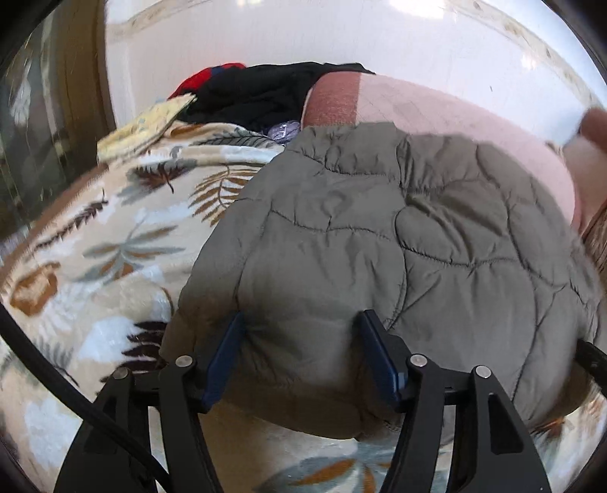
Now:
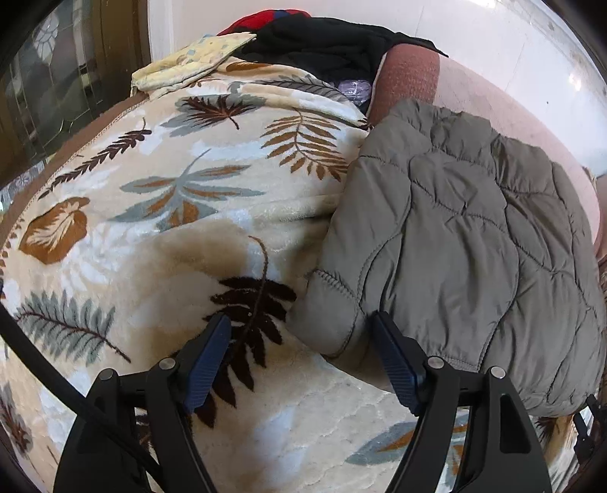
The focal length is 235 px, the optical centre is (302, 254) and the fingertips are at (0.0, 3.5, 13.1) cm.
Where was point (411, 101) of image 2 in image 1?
[309, 129]
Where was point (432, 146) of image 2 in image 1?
[322, 169]
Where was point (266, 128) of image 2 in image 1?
[194, 188]
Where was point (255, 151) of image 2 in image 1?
[182, 212]
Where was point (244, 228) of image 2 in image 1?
[156, 281]
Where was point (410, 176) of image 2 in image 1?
[271, 207]
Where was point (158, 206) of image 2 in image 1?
[106, 268]
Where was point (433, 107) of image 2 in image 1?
[330, 128]
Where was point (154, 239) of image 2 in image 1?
[93, 293]
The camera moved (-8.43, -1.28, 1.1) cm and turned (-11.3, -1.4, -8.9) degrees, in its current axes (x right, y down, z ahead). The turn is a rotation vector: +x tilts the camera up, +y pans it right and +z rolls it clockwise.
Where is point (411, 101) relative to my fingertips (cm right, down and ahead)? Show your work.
Same point in image 1: (309, 129)
Lens distortion: too large to triangulate
Depth ≈ 20.7 cm
Right of the camera ≈ 12.7 cm
Down from the camera ≈ -17.8 cm
Offset = (right, down, depth) - fingertips = (12.7, -17.8, 20.7) - (0.0, 3.5, 13.1) = (12.7, -21.3, 7.6) cm
Between the fingers? no
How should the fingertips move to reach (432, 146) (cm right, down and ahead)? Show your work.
Same point in image 1: (322, 169)
Lens distortion: too large to triangulate
Depth ≈ 17.9 cm
Right of the camera ≈ 12.3 cm
Down from the camera ≈ -10.2 cm
Offset = (right, down, depth) - fingertips = (12.3, -10.2, 17.9) - (0.0, 3.5, 13.1) = (12.3, -13.7, 4.8) cm
Between the fingers? no
